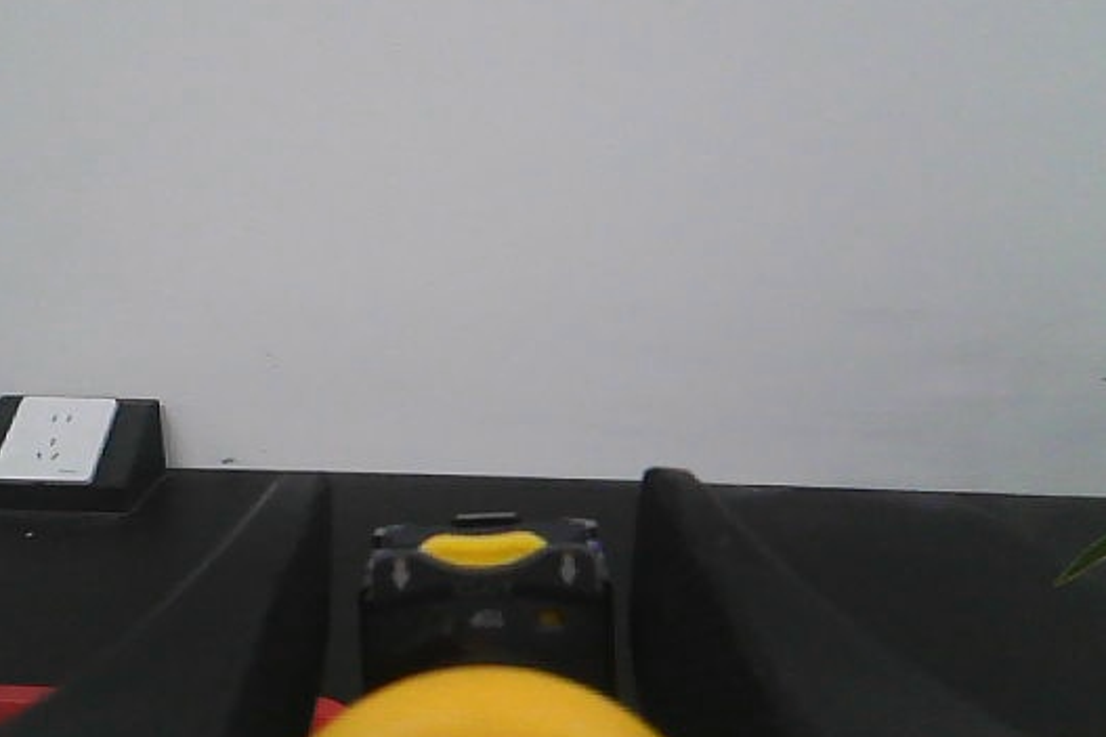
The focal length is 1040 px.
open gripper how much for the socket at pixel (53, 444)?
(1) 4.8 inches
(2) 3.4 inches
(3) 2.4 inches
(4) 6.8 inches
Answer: (2) 3.4 inches
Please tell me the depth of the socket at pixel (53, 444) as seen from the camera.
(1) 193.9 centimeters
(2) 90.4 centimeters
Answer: (2) 90.4 centimeters
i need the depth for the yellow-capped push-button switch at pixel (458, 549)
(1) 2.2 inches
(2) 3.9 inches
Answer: (2) 3.9 inches
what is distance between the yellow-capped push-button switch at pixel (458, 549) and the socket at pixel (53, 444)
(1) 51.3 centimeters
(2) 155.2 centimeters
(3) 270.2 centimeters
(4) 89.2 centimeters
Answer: (4) 89.2 centimeters
